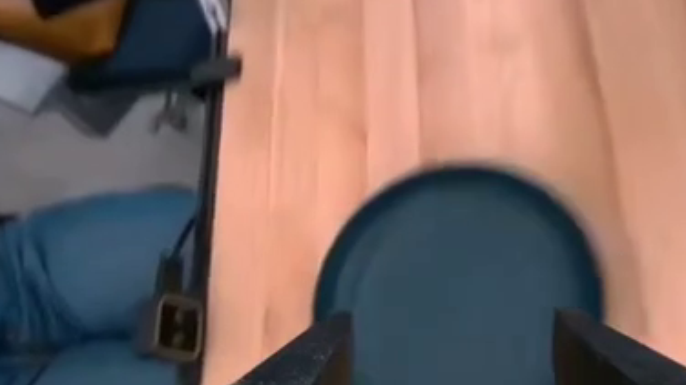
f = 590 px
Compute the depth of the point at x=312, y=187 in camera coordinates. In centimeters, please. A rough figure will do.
50 cm
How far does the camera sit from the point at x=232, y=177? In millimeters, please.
546 mm
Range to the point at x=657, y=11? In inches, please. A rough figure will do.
16 in
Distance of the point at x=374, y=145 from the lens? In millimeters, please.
486 mm
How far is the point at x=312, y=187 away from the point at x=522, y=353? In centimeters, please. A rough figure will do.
22 cm
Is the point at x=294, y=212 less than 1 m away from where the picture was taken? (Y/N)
Y
